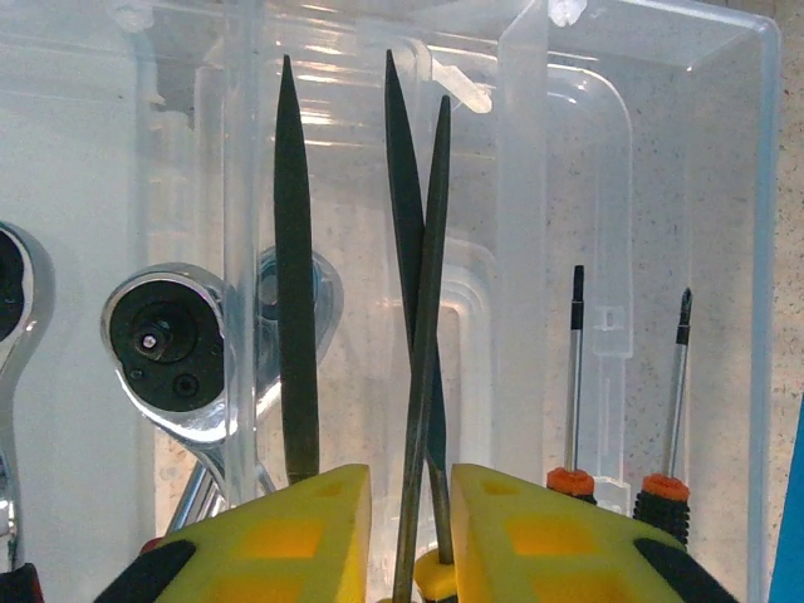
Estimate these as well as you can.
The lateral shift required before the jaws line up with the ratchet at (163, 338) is 5 cm left.
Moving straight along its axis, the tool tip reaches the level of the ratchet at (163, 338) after 2 cm.
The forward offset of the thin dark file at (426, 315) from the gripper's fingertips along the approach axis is 3 cm.
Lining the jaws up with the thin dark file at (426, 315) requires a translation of 0 cm right and 2 cm up.
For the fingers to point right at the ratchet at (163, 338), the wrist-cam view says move up.
